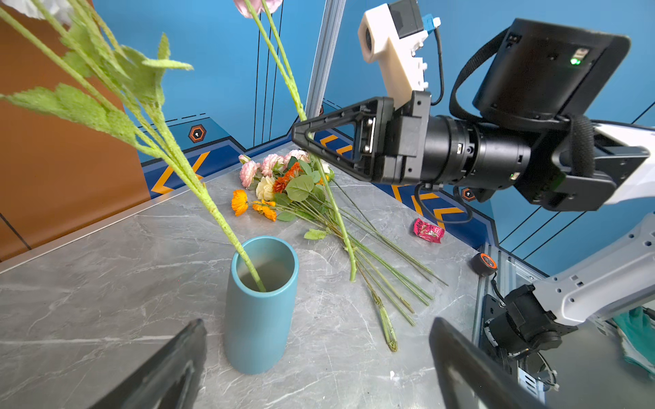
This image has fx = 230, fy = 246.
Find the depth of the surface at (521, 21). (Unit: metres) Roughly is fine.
About 0.16 m.
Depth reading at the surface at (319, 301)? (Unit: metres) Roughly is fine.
0.46 m.
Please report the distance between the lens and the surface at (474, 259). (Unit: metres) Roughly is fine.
0.63 m or so.
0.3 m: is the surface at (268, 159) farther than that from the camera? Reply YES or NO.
YES.
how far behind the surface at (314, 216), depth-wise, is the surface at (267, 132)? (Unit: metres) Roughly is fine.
The surface at (267, 132) is farther by 0.18 m.
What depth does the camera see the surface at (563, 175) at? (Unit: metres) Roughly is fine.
About 0.19 m from the camera.
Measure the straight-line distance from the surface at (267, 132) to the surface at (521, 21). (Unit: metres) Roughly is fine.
Looks like 0.71 m.
